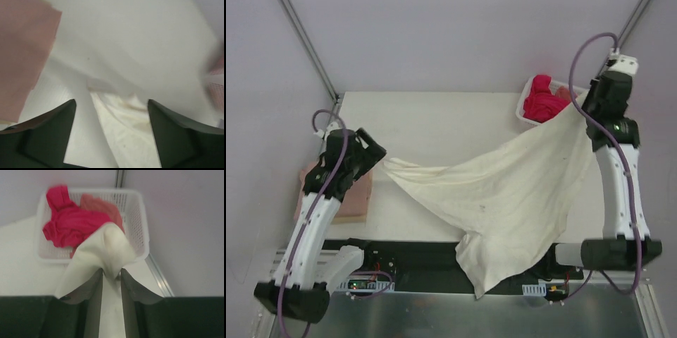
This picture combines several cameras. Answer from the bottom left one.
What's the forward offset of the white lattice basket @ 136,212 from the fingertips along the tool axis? 360 millimeters.
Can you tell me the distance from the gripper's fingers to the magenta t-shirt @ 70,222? 338 millimeters.
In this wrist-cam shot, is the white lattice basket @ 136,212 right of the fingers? Yes.
